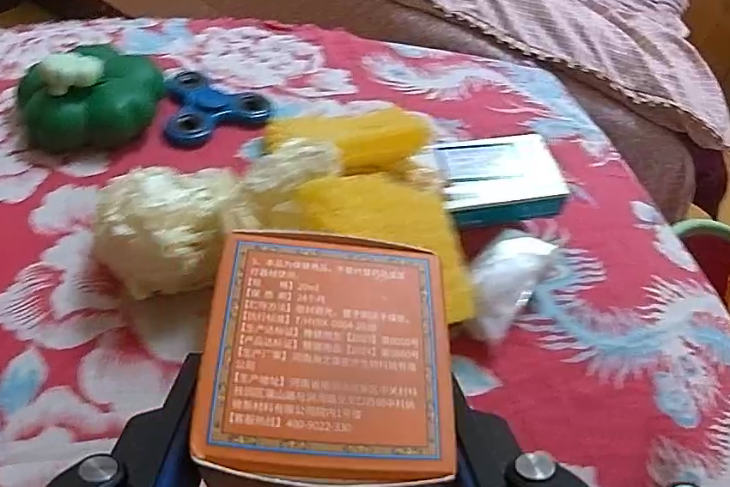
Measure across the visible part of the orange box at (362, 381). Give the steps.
Real size ≈ 4.2 cm
Edge pixels: (200, 372), (450, 387)
Size in pixels = √((450 - 200)² + (387 - 372)²) = 250 px
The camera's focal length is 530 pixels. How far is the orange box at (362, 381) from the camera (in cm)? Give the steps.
Depth = focal length · real size / size in pixels = 530 · 4.2 / 250 = 8.9 cm
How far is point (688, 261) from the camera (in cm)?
32.4
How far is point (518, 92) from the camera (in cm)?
43.7
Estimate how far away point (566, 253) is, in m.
0.30
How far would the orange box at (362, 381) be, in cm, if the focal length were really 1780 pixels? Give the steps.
Depth = focal length · real size / size in pixels = 1780 · 4.2 / 250 = 29.9 cm
